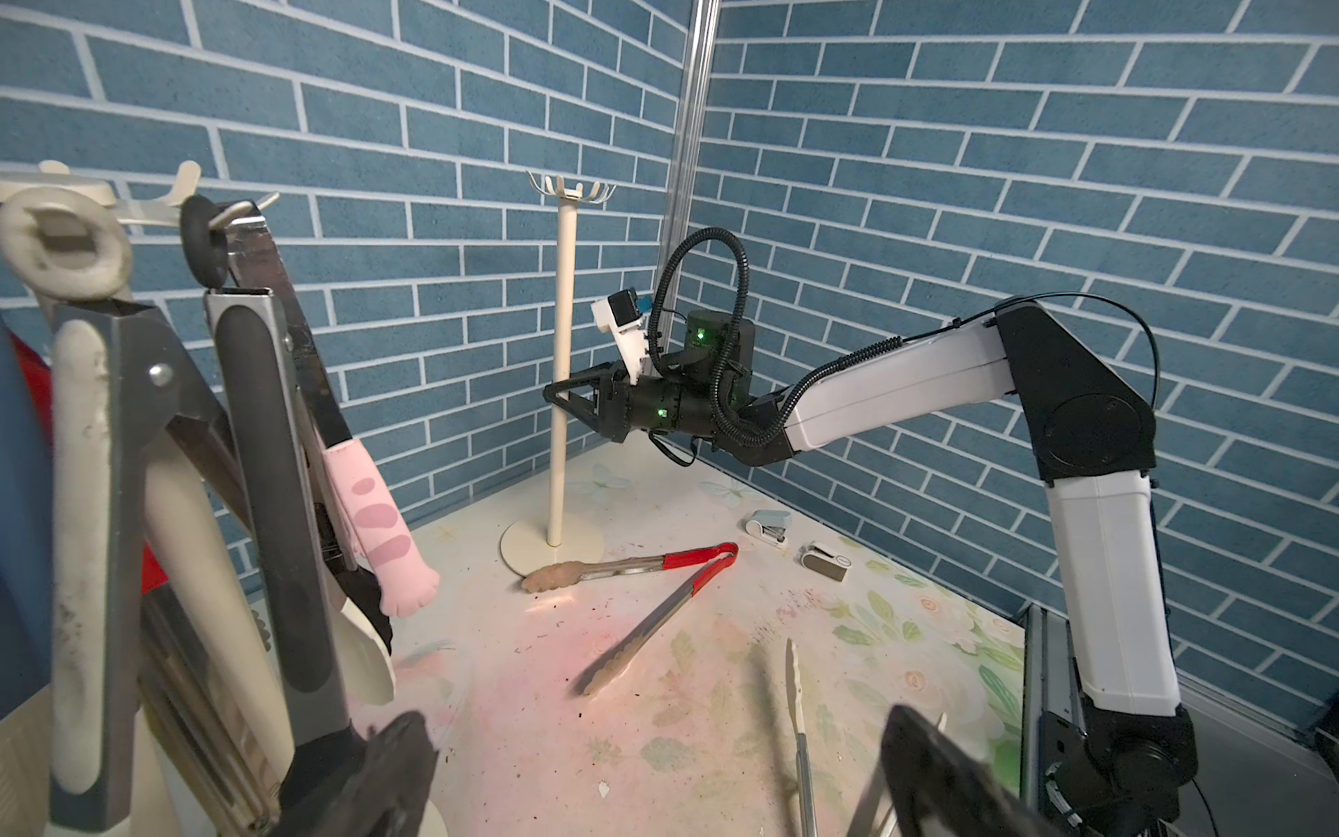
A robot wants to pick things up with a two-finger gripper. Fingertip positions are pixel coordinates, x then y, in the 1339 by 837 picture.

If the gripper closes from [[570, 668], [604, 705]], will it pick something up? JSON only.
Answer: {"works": false, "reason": "off_balance"}

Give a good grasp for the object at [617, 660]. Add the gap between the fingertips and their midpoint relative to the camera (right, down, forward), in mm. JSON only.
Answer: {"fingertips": [[637, 614], [670, 642]], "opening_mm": 51, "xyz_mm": [-2, 195, 543]}

